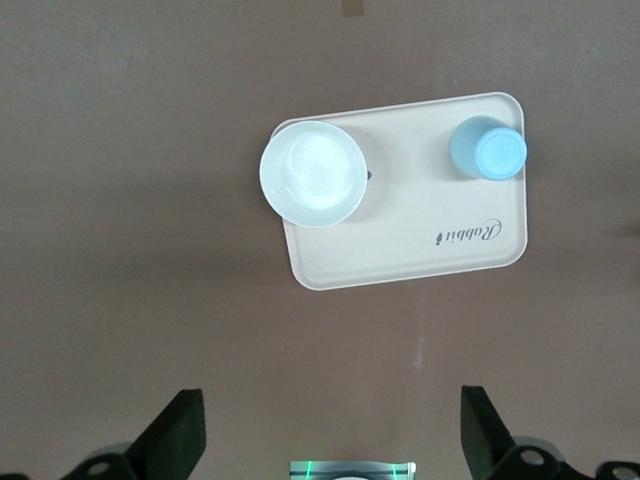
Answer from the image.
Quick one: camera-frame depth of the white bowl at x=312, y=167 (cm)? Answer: 51.9 centimetres.
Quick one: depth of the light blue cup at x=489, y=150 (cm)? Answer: 44.5 centimetres.
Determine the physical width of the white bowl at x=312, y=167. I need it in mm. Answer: 119 millimetres.
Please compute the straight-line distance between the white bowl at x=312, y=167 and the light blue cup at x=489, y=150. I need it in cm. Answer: 20.4 centimetres.
